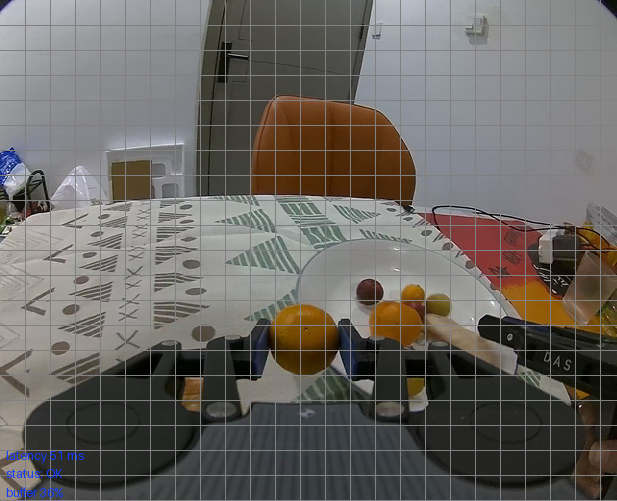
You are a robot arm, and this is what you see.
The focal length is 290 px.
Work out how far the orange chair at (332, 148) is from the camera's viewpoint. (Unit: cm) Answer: 73.0 centimeters
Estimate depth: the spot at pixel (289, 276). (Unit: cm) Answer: 29.0 centimeters
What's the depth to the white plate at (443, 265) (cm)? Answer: 29.6 centimeters
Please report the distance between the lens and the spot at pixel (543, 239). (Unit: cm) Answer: 44.1 centimeters
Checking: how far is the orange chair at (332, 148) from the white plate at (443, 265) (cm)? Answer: 53.5 centimeters
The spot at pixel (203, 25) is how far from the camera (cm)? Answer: 105.0 centimeters
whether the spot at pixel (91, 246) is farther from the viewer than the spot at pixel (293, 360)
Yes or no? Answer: yes
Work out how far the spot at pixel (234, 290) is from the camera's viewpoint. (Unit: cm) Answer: 26.0 centimeters
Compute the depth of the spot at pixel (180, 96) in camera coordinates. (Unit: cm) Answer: 124.4 centimeters
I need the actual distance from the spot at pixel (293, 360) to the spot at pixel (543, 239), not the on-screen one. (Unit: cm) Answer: 59.2 centimeters
